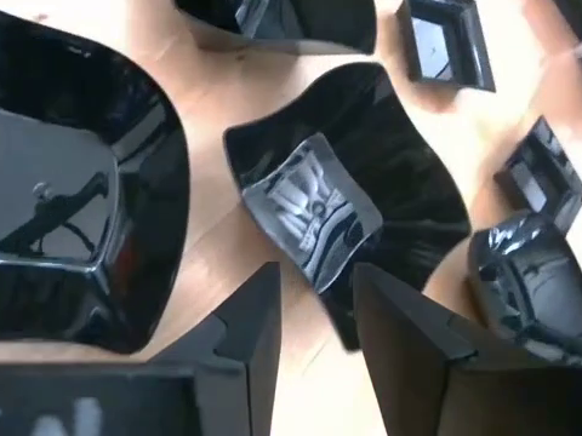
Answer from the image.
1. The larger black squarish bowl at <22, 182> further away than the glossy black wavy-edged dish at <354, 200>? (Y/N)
N
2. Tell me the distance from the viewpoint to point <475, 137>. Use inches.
10.0
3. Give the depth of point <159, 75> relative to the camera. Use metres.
0.154
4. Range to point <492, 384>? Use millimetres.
49
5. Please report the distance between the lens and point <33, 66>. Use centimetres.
11.7
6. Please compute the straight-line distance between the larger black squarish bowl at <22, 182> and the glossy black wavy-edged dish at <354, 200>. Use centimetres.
12.5
